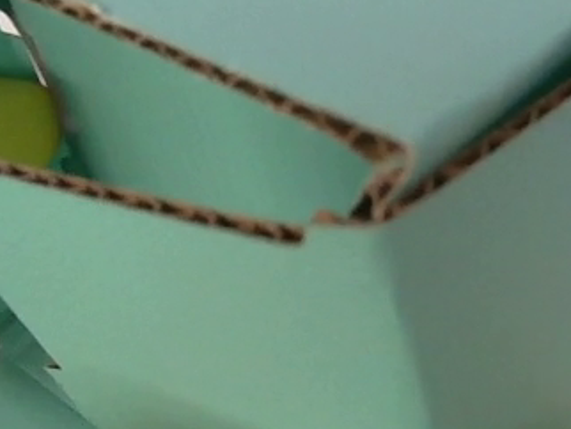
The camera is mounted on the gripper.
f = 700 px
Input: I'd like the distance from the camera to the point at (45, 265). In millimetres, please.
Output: About 74 mm.
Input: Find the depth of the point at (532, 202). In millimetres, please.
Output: About 59 mm.
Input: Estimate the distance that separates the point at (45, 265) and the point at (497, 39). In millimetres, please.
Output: About 50 mm.
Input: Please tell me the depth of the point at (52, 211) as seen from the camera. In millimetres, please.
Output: About 66 mm.
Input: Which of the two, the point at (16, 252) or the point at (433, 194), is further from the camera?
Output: The point at (16, 252).
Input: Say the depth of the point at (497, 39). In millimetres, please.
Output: About 61 mm.
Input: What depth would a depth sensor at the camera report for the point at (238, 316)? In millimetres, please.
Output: About 62 mm.
